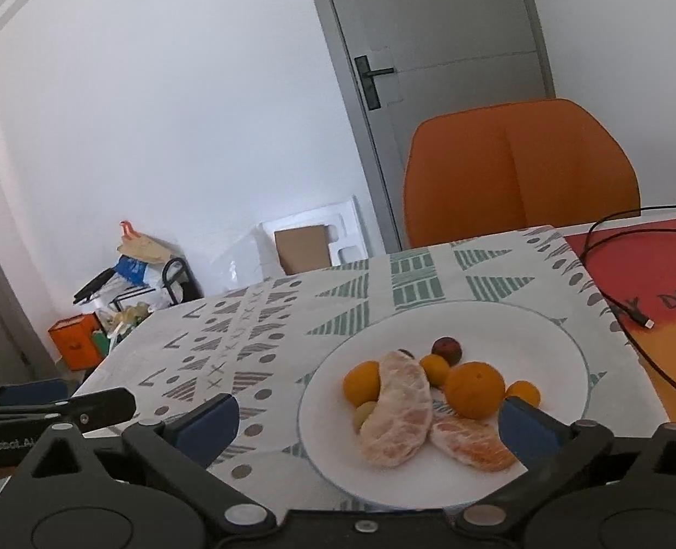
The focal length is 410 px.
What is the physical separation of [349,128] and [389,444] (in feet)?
5.12

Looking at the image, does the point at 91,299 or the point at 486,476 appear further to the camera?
the point at 91,299

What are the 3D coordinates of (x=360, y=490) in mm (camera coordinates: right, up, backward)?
(11, -121, -205)

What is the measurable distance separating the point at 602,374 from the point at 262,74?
66.82 inches

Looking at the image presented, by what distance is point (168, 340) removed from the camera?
1.799ft

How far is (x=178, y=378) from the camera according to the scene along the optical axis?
430 millimetres

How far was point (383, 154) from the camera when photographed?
164.9 centimetres

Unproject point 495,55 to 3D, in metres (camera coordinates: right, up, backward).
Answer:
(0.622, 0.908, -1.396)

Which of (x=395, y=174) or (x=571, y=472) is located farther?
(x=395, y=174)

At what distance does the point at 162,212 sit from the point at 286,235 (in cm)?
67.3

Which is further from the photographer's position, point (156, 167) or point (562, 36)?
point (156, 167)

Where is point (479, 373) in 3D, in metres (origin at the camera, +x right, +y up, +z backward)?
(0.094, -0.065, -0.254)

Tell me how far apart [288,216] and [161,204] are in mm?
673

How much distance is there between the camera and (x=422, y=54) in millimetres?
1446

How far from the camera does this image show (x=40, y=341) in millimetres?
2191

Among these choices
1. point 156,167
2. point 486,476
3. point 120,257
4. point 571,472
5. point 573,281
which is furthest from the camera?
point 120,257

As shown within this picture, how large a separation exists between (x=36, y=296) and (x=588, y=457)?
3.00 meters

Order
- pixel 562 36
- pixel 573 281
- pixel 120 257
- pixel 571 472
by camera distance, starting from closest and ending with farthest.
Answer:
pixel 571 472
pixel 573 281
pixel 562 36
pixel 120 257

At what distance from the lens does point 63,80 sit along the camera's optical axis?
5.374 feet

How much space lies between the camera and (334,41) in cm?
146.7

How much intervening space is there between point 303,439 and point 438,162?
61.0cm

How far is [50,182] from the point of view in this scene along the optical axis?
6.237 ft

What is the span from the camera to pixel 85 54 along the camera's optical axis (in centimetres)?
157.5
